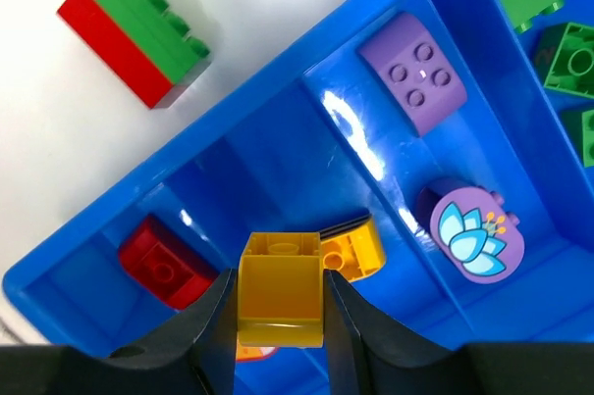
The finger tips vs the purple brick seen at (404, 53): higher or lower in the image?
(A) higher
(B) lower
B
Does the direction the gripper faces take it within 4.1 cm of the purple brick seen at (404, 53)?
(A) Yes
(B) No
B
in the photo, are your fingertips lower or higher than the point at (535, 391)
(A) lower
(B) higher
B
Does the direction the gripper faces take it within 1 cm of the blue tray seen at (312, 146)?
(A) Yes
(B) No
B
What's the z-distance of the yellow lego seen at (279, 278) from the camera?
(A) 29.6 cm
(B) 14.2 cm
B
